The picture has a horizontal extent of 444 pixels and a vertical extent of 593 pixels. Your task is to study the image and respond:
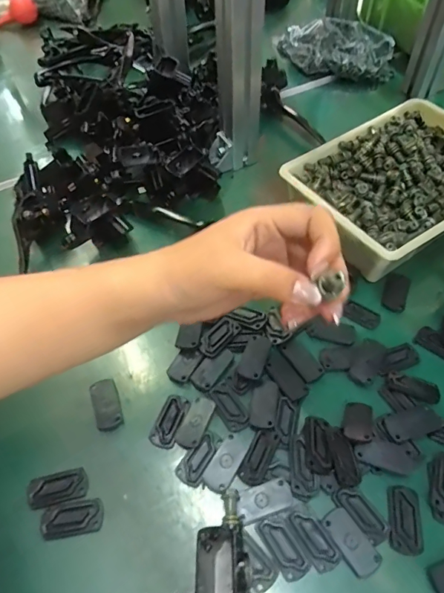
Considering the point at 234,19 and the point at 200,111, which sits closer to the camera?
the point at 234,19

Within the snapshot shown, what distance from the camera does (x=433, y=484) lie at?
13.84 inches

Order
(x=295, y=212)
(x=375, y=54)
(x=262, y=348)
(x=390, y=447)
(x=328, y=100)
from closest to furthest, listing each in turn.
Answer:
1. (x=295, y=212)
2. (x=390, y=447)
3. (x=262, y=348)
4. (x=375, y=54)
5. (x=328, y=100)

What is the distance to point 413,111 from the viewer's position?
0.55m

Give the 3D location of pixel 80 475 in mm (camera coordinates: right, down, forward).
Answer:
(-120, 153, 365)

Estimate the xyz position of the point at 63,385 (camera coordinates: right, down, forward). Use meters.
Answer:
(-0.152, 0.085, 0.410)

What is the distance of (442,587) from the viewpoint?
0.32 meters

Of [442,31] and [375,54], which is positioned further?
[375,54]

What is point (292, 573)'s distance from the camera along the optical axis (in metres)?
0.33

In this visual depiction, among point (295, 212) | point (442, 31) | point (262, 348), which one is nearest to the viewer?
point (295, 212)

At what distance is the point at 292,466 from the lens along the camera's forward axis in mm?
363

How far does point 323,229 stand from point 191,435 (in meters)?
0.23

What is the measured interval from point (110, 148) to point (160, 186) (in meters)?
0.09

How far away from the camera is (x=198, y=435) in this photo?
15.10 inches

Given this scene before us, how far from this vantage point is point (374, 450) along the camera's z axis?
14.39 inches

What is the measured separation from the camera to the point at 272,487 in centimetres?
35.4

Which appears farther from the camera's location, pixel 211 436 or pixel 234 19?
pixel 234 19

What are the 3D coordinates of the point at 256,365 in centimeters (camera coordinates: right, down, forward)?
(3.3, 6.6, 41.1)

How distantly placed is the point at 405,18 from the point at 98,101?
53.8cm

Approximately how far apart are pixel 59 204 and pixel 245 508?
1.291 ft

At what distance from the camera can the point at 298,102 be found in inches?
37.16

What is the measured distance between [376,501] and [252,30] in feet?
1.61

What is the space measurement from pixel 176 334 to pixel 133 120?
0.32 m
